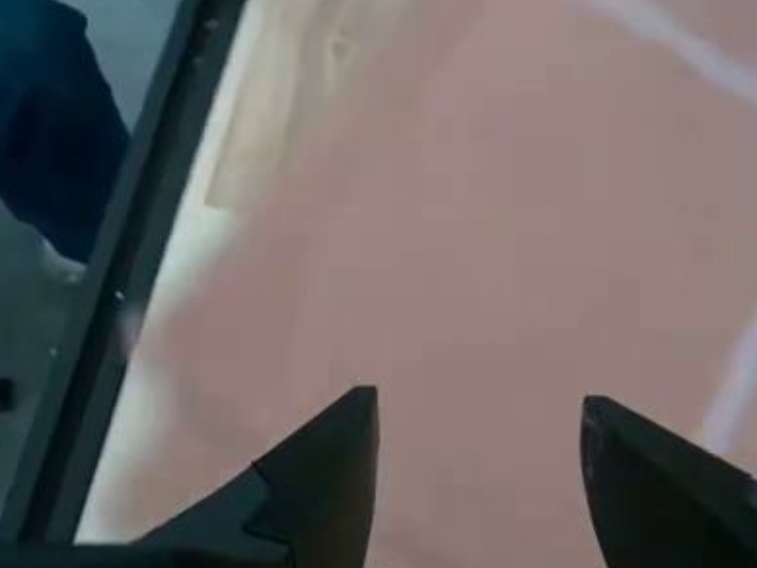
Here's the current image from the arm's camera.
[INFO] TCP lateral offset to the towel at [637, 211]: 5.5 cm right.
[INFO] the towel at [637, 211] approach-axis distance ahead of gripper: 9.6 cm.
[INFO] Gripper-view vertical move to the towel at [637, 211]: Up.
